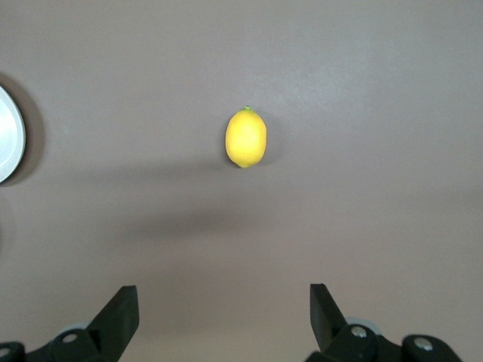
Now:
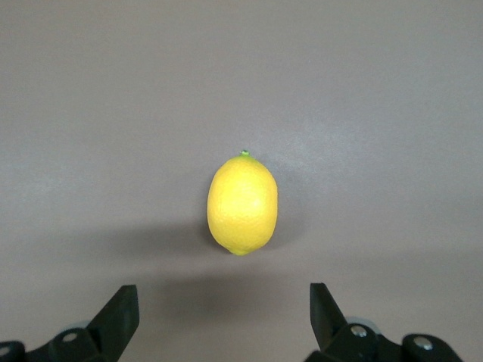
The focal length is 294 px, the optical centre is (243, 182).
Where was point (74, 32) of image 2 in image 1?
[133, 21]
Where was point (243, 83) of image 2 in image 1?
[247, 59]
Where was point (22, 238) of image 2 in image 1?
[112, 159]
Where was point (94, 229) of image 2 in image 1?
[155, 153]
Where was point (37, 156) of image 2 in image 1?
[116, 107]
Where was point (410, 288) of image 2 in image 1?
[344, 189]
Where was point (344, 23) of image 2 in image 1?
[315, 16]
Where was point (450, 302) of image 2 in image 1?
[366, 197]
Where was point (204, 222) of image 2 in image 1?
[222, 149]
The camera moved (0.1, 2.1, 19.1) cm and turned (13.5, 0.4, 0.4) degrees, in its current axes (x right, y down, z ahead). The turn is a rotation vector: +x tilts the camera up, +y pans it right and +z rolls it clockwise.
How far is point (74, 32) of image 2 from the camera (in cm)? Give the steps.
Same point in image 1: (133, 21)
Lens distortion: small
With the camera's turn undone = (133, 21) rotated by (-13.5, -0.4, -0.4) degrees = (140, 102)
Disparity in y = 102 - 32 = 70 px
Pixels from centre = 102 - 182 = -80 px
Depth = (focal length * move down - pixels from centre * move ahead) / disparity = (294 * 2.1 - (-80) * 19.1) / 70 = (617.4 - (-1528)) / 70 = 2145.4 / 70 = 30.6 cm
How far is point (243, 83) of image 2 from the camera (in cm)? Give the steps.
Same point in image 1: (247, 59)
Lens distortion: small
With the camera's turn undone = (247, 59) rotated by (-13.5, -0.4, -0.4) degrees = (244, 134)
Disparity in y = 134 - 83 = 51 px
Pixels from centre = 134 - 182 = -48 px
Depth = (focal length * move down - pixels from centre * move ahead) / disparity = (294 * 2.1 - (-48) * 19.1) / 51 = (617.4 - (-916.8)) / 51 = 1534.2 / 51 = 30.1 cm
